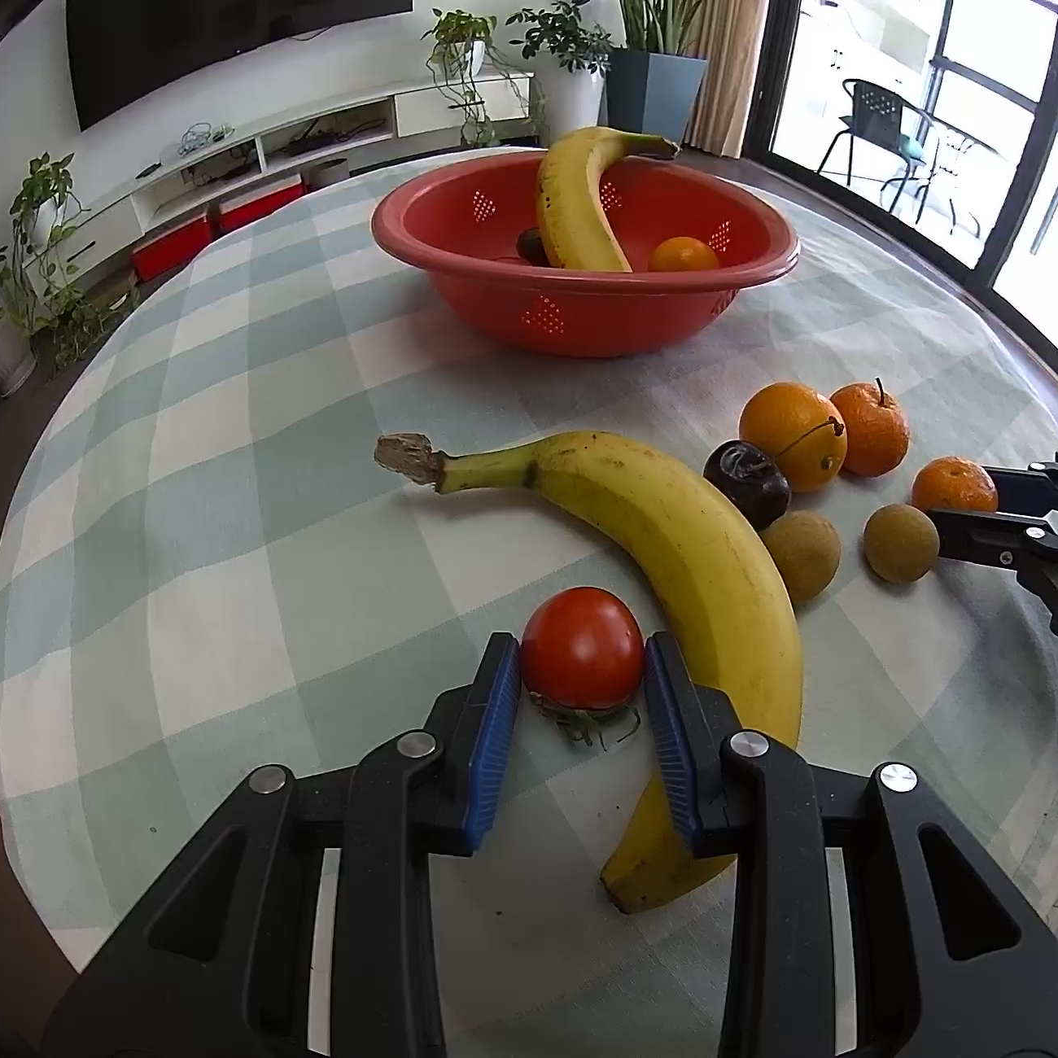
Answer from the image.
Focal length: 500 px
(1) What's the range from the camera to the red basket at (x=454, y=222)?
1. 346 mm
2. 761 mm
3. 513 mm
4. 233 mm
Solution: 4
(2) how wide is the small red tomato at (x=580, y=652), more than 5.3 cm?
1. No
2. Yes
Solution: 1
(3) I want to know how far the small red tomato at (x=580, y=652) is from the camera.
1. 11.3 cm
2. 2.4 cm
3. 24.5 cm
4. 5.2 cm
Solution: 1
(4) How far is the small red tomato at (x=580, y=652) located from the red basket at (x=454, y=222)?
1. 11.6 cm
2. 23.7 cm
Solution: 2
